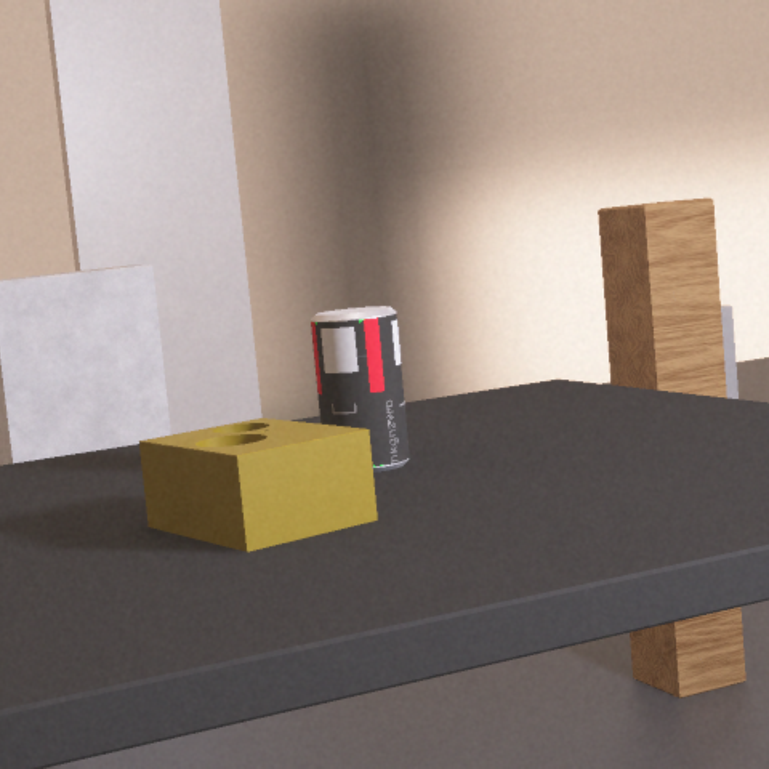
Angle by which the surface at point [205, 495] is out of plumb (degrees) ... 0 degrees
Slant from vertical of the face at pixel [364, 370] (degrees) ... 0 degrees
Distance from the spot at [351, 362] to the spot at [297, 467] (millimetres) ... 210 mm
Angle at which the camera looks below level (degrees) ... 7 degrees
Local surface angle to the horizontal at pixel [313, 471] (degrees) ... 90 degrees
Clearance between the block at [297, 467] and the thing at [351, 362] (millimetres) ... 90 mm
